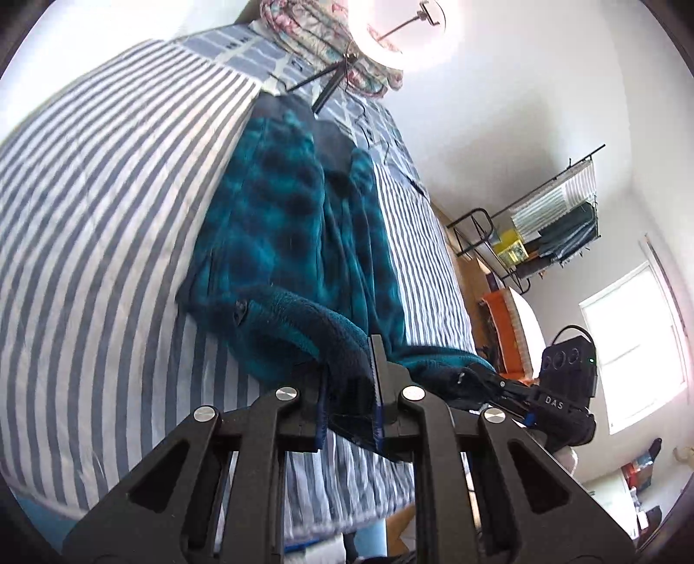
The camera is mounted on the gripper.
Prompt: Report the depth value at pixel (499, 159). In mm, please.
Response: about 1954 millimetres

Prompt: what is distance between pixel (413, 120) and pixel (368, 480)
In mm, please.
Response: about 2086 millimetres

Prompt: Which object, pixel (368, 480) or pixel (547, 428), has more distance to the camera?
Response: pixel (368, 480)

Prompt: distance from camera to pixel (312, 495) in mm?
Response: about 196 millimetres

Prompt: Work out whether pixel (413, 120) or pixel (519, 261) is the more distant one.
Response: pixel (519, 261)

